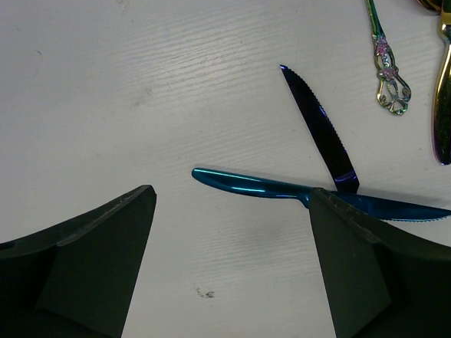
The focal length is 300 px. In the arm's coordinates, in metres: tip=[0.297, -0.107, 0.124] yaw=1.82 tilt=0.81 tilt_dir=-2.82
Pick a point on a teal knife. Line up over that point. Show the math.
Teal knife: at (253, 185)
Spot straight below the gripper: (246, 168)
Error right in the image ≈ 0.006 m
Error up in the image ≈ -0.015 m
Image right, in the arm's axes = (cos(yaw), sin(yaw)) = (cos(1.82), sin(1.82)) = (-0.247, 0.969)
Image up, in the arm's axes = (-sin(yaw), cos(yaw)) = (-0.969, -0.247)
Move = error right × image right + error up × image up = 0.006 × (-0.247, 0.969) + (-0.015) × (-0.969, -0.247) = (0.013, 0.010) m
Target = tip + move = (0.297, -0.107) + (0.013, 0.010) = (0.310, -0.097) m
Distance to move = √(0.013² + 0.010²) = 0.016 m
Lined up to begin with (within 0.02 m)? 0.016 < 0.02, so yes
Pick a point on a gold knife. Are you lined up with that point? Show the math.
Gold knife: at (449, 85)
Spot straight below the gripper: (246, 168)
Error right in the image ≈ 0.159 m
Error up in the image ≈ 0.068 m
Image right, in the arm's axes = (cos(yaw), sin(yaw)) = (cos(1.82), sin(1.82)) = (-0.247, 0.969)
Image up, in the arm's axes = (-sin(yaw), cos(yaw)) = (-0.969, -0.247)
Move = error right × image right + error up × image up = 0.159 × (-0.247, 0.969) + 0.068 × (-0.969, -0.247) = (-0.105, 0.137) m
Target = tip + move = (0.297, -0.107) + (-0.105, 0.137) = (0.192, 0.030) m
Distance to move = √((-0.105)² + 0.137²) = 0.173 m
Lined up (within 0.02 m)? 0.173 ≥ 0.02, so no
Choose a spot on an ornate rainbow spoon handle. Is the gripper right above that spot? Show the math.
Ornate rainbow spoon handle: at (390, 85)
Spot straight below the gripper: (246, 168)
Error right in the image ≈ 0.115 m
Error up in the image ≈ 0.069 m
Image right, in the arm's axes = (cos(yaw), sin(yaw)) = (cos(1.82), sin(1.82)) = (-0.247, 0.969)
Image up, in the arm's axes = (-sin(yaw), cos(yaw)) = (-0.969, -0.247)
Move = error right × image right + error up × image up = 0.115 × (-0.247, 0.969) + 0.069 × (-0.969, -0.247) = (-0.095, 0.094) m
Target = tip + move = (0.297, -0.107) + (-0.095, 0.094) = (0.202, -0.013) m
Distance to move = √((-0.095)² + 0.094²) = 0.134 m
Lined up (within 0.02 m)? 0.134 ≥ 0.02, so no
